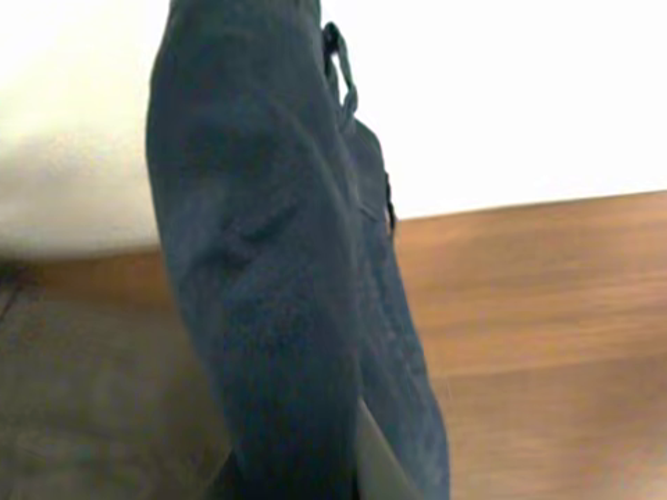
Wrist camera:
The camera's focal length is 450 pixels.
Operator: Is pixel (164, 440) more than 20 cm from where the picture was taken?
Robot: yes
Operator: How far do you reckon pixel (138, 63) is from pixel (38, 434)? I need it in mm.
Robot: The distance is about 276 mm.
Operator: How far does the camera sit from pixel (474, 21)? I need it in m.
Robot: The camera is 0.226 m from pixel (474, 21).
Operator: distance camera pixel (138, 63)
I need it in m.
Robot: Approximately 0.226 m.
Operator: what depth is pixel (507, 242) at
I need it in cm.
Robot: It's about 40.6 cm away.
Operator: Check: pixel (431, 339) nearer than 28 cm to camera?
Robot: no
